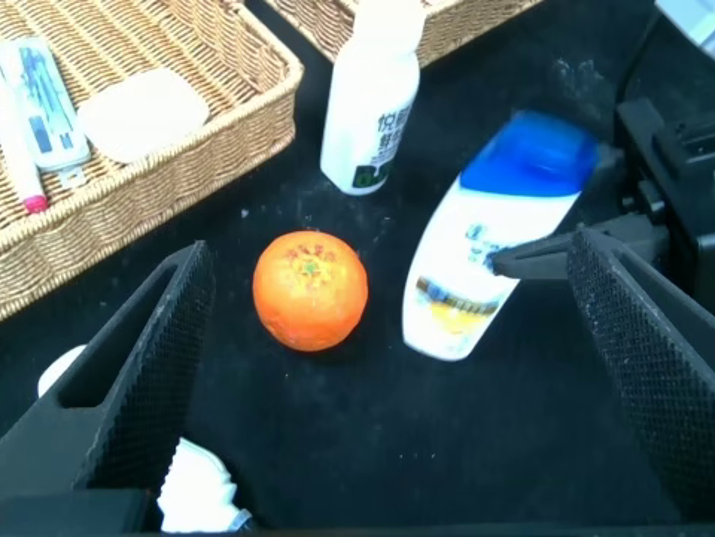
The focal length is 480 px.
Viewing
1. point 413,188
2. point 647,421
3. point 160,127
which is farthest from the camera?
point 413,188

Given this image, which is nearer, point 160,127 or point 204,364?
point 204,364

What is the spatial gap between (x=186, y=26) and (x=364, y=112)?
237 mm

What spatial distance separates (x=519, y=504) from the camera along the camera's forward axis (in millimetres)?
302

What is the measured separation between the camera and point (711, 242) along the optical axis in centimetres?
18.8

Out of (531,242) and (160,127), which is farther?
(160,127)

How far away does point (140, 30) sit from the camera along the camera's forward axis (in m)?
0.432

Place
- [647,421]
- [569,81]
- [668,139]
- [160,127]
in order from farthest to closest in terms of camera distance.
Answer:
[569,81], [160,127], [668,139], [647,421]

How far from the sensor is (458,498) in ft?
0.979

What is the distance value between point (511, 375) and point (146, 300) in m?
0.296

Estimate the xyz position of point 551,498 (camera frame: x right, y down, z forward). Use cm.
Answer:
(12.4, 14.7, 30.7)

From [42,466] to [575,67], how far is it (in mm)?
583

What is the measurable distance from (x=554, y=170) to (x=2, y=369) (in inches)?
13.12

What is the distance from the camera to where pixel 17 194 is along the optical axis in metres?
0.336

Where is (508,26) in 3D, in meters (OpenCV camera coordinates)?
(0.168, -0.269, 0.533)

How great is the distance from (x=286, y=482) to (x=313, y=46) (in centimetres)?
38.7

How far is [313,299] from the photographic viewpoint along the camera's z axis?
0.899 feet

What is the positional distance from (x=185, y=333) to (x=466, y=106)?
42.2cm

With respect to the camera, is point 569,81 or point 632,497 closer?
point 632,497

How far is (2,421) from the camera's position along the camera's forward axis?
277 mm

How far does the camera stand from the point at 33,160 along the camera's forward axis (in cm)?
33.4

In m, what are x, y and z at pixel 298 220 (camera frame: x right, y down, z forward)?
(-0.046, -0.038, 0.374)

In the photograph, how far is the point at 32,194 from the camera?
0.320m
